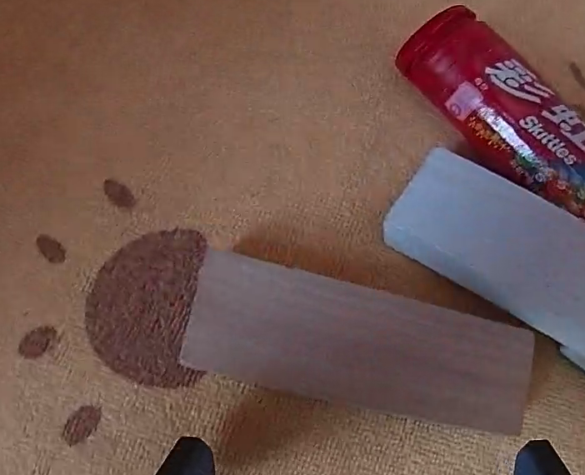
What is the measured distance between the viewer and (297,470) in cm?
12.4

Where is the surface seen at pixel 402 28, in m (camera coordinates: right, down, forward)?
(0.037, -0.077, 0.173)

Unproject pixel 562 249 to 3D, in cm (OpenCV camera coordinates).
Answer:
(7.0, 0.2, 12.1)

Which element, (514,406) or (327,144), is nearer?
(514,406)

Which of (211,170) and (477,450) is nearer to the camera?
(477,450)

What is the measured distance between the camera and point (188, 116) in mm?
155

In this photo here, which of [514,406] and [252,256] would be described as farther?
[252,256]

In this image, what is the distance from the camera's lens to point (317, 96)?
0.160 meters

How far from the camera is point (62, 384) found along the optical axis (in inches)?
4.99

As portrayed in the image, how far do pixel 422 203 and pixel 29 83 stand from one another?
5.34 inches

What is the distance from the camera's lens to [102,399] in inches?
4.98

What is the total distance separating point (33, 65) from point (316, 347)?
0.137 metres

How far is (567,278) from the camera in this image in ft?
0.386

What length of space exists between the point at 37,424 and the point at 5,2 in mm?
160

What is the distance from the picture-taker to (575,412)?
134mm

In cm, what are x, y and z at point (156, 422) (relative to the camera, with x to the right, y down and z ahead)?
(-3.7, 4.7, 12.6)

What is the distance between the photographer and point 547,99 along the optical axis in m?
0.135

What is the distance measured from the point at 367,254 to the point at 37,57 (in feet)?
0.440

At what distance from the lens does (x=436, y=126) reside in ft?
0.526

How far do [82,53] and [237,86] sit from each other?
0.191 ft

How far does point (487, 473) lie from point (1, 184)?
6.73 inches
